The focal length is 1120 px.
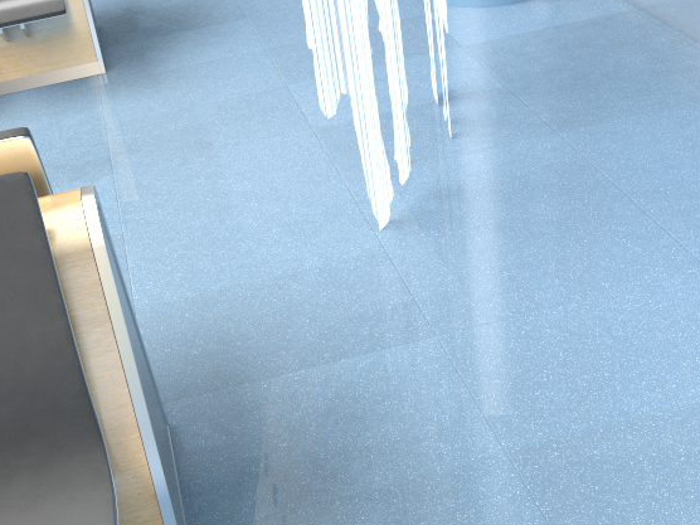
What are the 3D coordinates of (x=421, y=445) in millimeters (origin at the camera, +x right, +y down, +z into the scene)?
(157, 405, 2464)

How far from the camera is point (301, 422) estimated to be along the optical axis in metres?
2.59

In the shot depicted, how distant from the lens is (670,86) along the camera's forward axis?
3989mm

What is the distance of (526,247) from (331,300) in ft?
1.88

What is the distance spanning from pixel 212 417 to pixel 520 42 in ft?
8.24

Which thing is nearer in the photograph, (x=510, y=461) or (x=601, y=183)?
(x=510, y=461)

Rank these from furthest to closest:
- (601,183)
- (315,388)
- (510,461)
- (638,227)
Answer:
(601,183), (638,227), (315,388), (510,461)

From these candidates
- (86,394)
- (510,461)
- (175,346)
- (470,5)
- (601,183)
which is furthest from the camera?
(470,5)

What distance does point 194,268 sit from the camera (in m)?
3.30

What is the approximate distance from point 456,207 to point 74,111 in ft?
6.29

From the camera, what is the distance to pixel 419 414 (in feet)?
8.39

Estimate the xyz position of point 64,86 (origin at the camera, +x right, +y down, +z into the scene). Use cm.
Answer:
(-124, -77, 487)

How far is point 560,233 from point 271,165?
112 centimetres

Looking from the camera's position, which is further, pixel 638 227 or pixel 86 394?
pixel 638 227

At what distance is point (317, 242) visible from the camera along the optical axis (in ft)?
11.0

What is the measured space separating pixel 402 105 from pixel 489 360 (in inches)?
39.0

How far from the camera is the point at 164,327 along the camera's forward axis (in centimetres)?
303

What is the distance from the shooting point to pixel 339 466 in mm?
2434

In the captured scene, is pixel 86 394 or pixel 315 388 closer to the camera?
pixel 86 394

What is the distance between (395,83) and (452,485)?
1.40m

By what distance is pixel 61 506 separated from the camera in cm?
184

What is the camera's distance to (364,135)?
3175mm

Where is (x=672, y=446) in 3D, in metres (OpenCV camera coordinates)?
(0.68, 0.39, 2.36)
